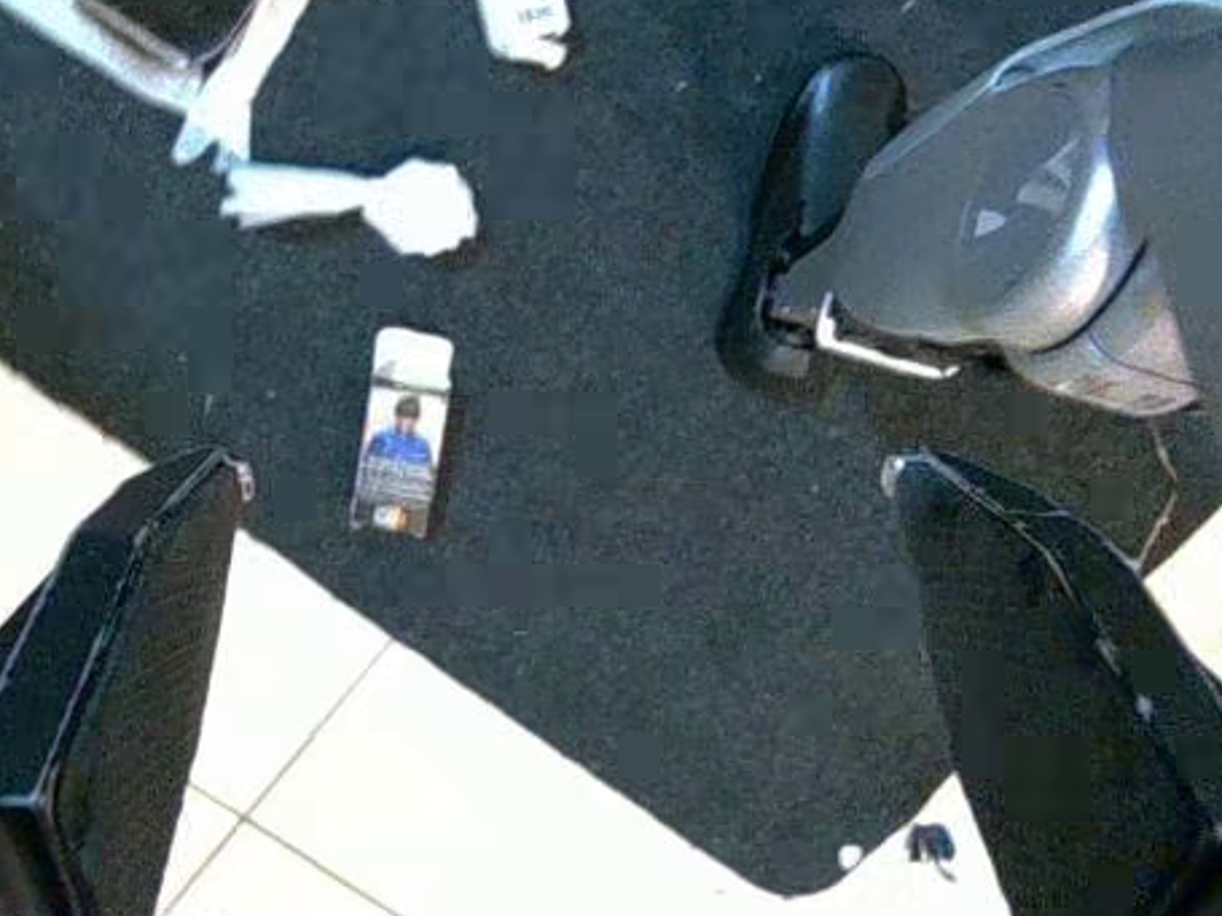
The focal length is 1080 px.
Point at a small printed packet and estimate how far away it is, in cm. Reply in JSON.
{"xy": [414, 363], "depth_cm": 63.9}
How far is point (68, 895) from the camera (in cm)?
7.0
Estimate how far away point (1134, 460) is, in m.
0.663
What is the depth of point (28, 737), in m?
0.068
